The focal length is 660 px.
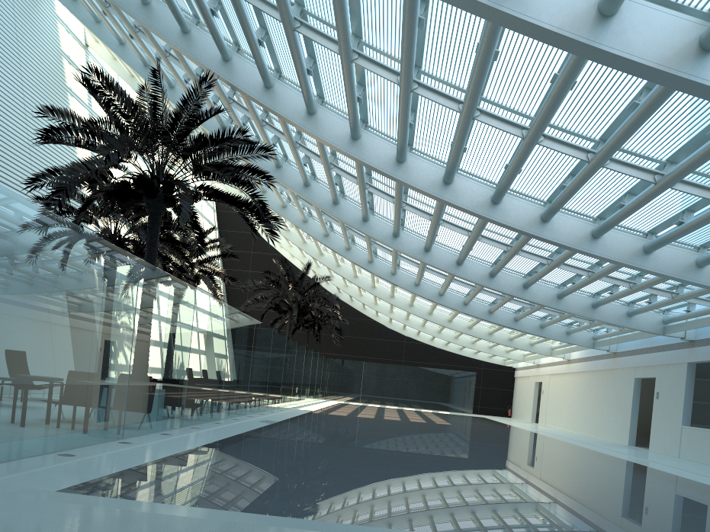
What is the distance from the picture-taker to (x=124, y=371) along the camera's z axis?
9.34 metres

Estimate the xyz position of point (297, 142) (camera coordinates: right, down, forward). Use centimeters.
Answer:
(-136, -283, 1631)

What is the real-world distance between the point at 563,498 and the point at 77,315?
6.35 metres

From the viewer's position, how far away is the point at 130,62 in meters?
20.1

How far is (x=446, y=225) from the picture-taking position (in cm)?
1580

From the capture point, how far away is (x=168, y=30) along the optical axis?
13.5 m

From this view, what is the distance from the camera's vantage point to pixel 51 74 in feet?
76.3

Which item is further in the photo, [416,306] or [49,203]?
[416,306]

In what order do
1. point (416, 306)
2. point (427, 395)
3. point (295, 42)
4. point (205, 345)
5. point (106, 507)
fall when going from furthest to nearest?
point (427, 395), point (416, 306), point (205, 345), point (295, 42), point (106, 507)

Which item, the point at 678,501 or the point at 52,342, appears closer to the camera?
the point at 52,342

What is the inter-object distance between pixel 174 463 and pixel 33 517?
351cm

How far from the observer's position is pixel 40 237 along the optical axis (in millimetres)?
7040

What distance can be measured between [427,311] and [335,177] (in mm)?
14130

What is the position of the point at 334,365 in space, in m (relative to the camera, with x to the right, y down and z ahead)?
(-1.30, 6.24, 41.58)

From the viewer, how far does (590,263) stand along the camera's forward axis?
1545cm

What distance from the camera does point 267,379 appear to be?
20520 mm

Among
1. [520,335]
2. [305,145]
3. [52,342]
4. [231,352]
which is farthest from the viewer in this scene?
[520,335]

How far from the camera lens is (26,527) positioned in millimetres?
4018

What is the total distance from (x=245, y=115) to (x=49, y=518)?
48.7ft

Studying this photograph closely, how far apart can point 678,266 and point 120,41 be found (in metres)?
15.9

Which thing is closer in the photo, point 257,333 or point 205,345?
point 205,345

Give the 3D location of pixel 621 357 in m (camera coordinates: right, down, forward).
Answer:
(9.38, 3.19, 23.29)

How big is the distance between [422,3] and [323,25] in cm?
234
